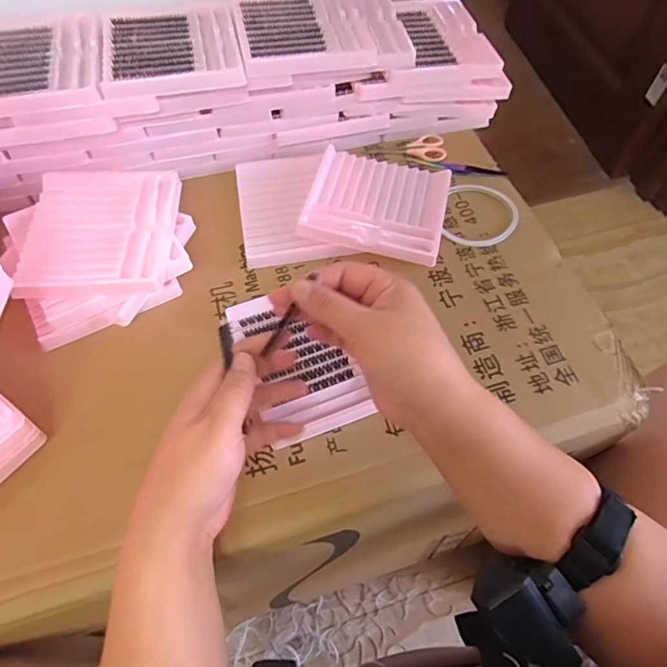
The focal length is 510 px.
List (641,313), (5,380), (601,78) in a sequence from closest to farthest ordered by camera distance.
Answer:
(5,380), (641,313), (601,78)

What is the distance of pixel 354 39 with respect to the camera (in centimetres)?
52.2

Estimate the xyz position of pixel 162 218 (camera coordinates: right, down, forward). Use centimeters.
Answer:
(-16.3, -11.0, 48.3)

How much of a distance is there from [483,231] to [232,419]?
1.146 feet

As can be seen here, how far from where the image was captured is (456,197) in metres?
0.56

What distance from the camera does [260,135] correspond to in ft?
1.86

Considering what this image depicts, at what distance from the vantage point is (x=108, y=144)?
0.53 m

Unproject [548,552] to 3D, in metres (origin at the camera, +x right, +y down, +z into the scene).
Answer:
(0.129, 0.132, 0.305)

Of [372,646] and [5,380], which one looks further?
[372,646]

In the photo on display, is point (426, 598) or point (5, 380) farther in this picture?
point (426, 598)

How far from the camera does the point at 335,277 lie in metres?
0.35

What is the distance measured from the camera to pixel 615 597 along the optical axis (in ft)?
0.97

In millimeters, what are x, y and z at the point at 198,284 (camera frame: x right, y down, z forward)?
(-135, -49, 507)

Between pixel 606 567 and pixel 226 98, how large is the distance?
0.51 m

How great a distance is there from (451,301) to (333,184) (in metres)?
0.18

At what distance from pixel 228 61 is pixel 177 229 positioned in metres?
0.17

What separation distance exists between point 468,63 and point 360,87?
0.416 ft

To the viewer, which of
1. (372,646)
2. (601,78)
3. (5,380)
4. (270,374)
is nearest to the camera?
(270,374)

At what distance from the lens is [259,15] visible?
556 mm

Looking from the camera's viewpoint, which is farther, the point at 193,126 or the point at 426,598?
the point at 426,598

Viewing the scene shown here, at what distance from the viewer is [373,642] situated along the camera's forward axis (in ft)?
2.62

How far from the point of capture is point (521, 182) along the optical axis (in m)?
1.41

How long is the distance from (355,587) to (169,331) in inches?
22.95
